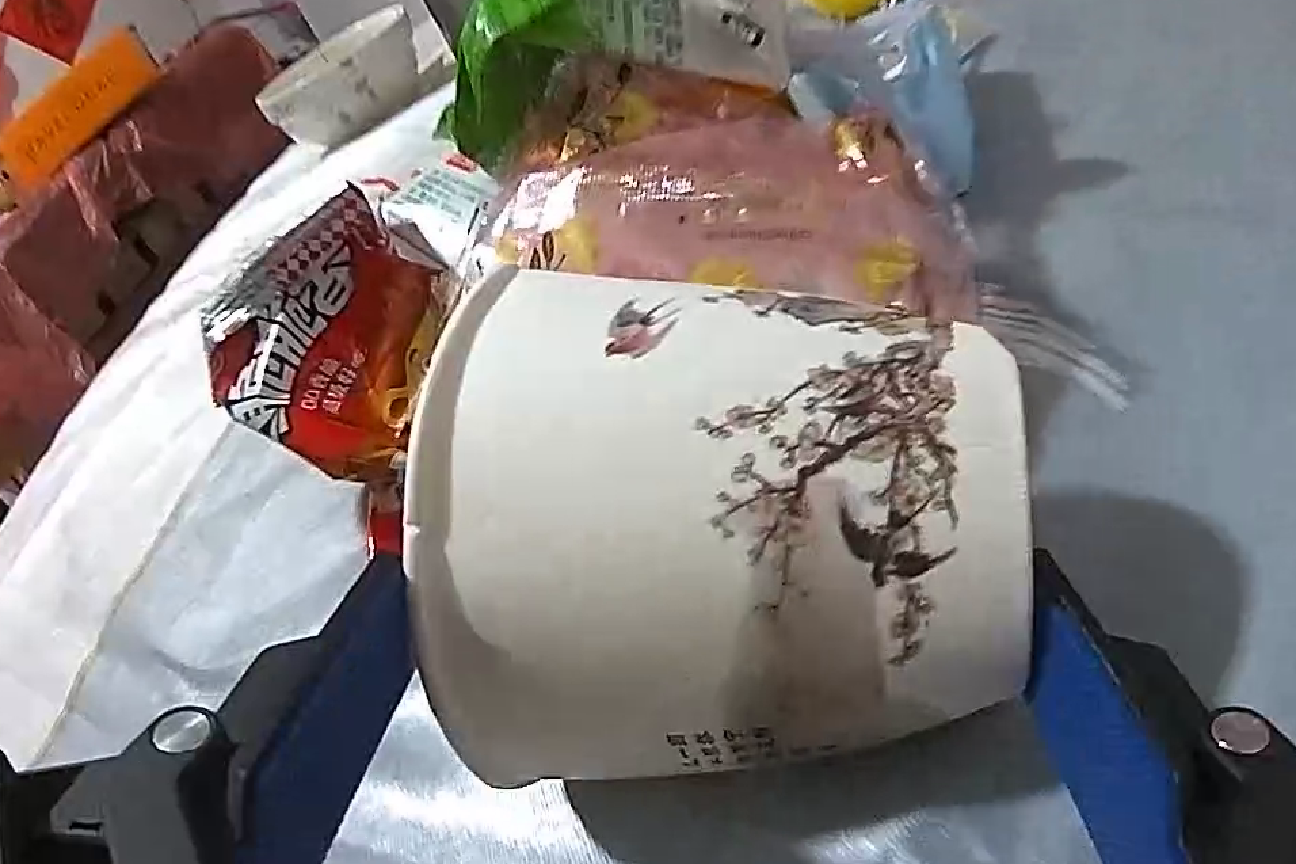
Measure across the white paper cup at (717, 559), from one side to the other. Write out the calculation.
Actual span ≈ 6.7 cm
Opposite edges: (708, 287), (725, 767)
Span in the image = √((725 − 708)² + (767 − 287)²) = 480 px
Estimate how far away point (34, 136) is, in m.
1.174
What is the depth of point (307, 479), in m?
0.230
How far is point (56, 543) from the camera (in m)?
0.271
